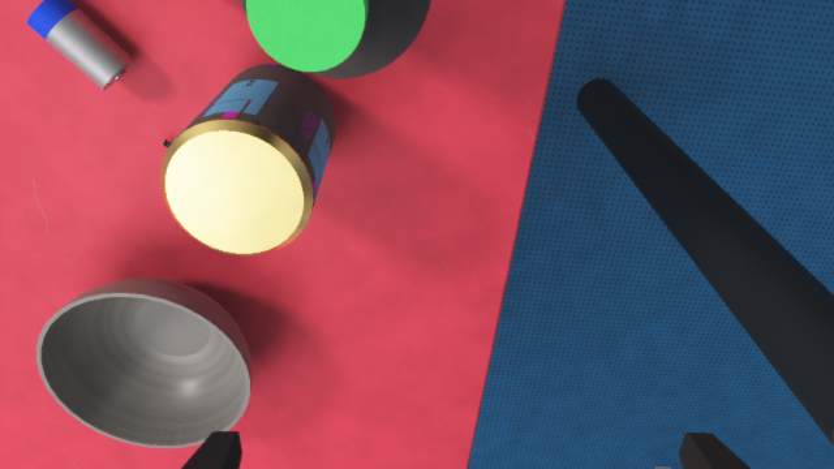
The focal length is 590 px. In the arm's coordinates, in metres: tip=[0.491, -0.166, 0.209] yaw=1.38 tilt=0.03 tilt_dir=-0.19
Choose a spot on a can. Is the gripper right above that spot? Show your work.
Can: at (252, 162)
Spot straight below the gripper: (427, 60)
Error right in the image ≈ -0.085 m
Error up in the image ≈ -0.020 m
Image right, in the arm's axes = (cos(yaw), sin(yaw)) = (cos(1.38), sin(1.38)) = (0.190, 0.982)
Image up, in the arm's axes = (-sin(yaw), cos(yaw)) = (-0.982, 0.190)
Move = error right × image right + error up × image up = -0.085 × (0.190, 0.982) + (-0.020) × (-0.982, 0.190) = (0.003, -0.087) m
New position = tip + move = (0.491, -0.166) + (0.003, -0.087) = (0.494, -0.253) m
Distance to move = √(0.003² + (-0.087)²) = 0.087 m
Lined up (within 0.02 m)? 0.087 ≥ 0.02, so no
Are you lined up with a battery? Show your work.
Battery: at (81, 41)
Spot straight below the gripper: (427, 60)
Error right in the image ≈ -0.195 m
Error up in the image ≈ 0.015 m
Image right, in the arm's axes = (cos(yaw), sin(yaw)) = (cos(1.38), sin(1.38)) = (0.190, 0.982)
Image up, in the arm's axes = (-sin(yaw), cos(yaw)) = (-0.982, 0.190)
Move = error right × image right + error up × image up = -0.195 × (0.190, 0.982) + 0.015 × (-0.982, 0.190) = (-0.052, -0.189) m
New position = tip + move = (0.491, -0.166) + (-0.052, -0.189) = (0.439, -0.355) m
Distance to move = √((-0.052)² + (-0.189)²) = 0.196 m
Lined up (within 0.02 m)? 0.196 ≥ 0.02, so no
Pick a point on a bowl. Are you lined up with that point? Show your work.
Bowl: at (147, 362)
Spot straight below the gripper: (427, 60)
Error right in the image ≈ -0.219 m
Error up in the image ≈ -0.240 m
Image right, in the arm's axes = (cos(yaw), sin(yaw)) = (cos(1.38), sin(1.38)) = (0.190, 0.982)
Image up, in the arm's axes = (-sin(yaw), cos(yaw)) = (-0.982, 0.190)
Move = error right × image right + error up × image up = -0.219 × (0.190, 0.982) + (-0.240) × (-0.982, 0.190) = (0.194, -0.261) m
New position = tip + move = (0.491, -0.166) + (0.194, -0.261) = (0.685, -0.427) m
Distance to move = √(0.194² + (-0.261)²) = 0.325 m
Lined up (within 0.02 m)? 0.325 ≥ 0.02, so no
